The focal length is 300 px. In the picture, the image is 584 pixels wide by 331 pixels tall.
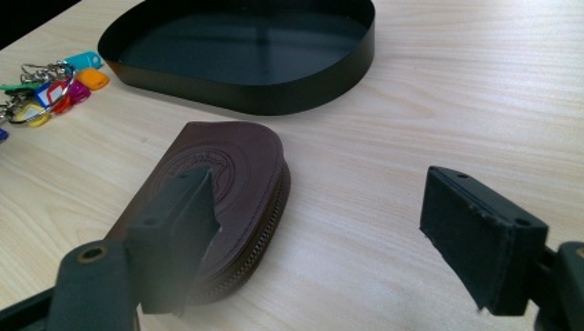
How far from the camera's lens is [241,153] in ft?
0.578

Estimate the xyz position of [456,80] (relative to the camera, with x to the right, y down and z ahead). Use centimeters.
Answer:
(11.9, -6.1, 21.3)

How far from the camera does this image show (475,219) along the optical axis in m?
0.073

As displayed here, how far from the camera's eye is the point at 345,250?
0.513 ft

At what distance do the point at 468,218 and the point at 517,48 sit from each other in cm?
21.3

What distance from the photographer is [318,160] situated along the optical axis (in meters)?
0.195

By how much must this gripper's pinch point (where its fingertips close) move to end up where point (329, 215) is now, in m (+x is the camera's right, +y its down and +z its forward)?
(0.013, 0.020, 0.057)

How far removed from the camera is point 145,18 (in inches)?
14.17

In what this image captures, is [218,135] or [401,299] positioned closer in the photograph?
[401,299]

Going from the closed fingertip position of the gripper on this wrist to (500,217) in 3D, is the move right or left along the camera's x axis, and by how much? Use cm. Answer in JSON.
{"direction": "right", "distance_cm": 3.9}

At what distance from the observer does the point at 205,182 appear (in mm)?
91

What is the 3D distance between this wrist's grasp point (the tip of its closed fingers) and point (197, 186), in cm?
4.4

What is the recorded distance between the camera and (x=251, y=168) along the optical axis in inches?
6.61

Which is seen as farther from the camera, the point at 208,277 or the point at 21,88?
the point at 21,88

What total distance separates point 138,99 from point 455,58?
10.94 inches

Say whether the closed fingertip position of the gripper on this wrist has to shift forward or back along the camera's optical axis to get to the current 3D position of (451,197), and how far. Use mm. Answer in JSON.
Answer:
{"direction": "back", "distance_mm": 30}

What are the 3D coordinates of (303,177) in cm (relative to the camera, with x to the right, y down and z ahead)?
(0.8, 0.7, 19.0)

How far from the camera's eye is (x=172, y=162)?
18.5cm

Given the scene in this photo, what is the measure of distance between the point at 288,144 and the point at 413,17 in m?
0.178

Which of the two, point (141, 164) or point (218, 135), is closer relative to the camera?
point (218, 135)

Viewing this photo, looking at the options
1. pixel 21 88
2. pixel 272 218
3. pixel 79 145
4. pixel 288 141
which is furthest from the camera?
pixel 21 88

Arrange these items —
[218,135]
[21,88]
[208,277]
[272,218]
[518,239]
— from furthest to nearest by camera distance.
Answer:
[21,88] → [218,135] → [272,218] → [208,277] → [518,239]

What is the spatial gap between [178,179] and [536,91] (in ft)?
0.738

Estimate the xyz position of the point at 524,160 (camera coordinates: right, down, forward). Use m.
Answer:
(0.130, -0.003, 0.166)

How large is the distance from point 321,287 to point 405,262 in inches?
1.70

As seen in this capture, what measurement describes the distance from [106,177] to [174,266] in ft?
0.638

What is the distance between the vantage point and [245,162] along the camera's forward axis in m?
0.172
